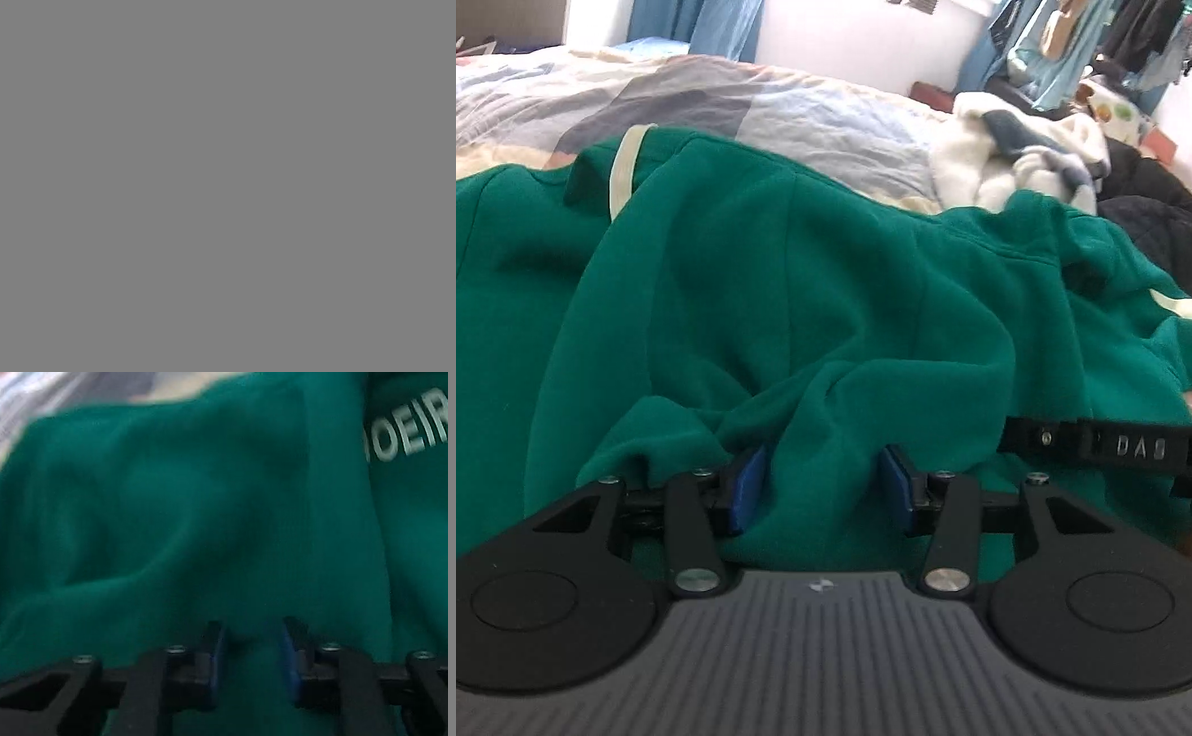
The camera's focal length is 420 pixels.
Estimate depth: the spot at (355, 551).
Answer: Around 12.7 cm
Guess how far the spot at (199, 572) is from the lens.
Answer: Around 15.5 cm
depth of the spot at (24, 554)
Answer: Around 24.3 cm
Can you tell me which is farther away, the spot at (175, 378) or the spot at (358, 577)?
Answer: The spot at (175, 378)
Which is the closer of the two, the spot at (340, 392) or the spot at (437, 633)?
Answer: The spot at (437, 633)
